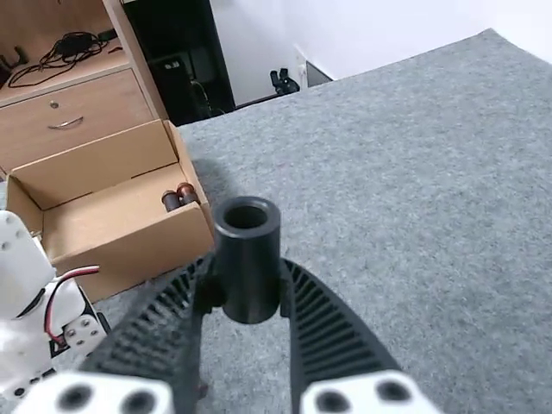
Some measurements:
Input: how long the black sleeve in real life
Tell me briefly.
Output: Maybe 43 millimeters.
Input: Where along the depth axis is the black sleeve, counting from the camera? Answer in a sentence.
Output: That's 111 millimeters.
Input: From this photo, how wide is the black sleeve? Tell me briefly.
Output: Approximately 20 millimeters.
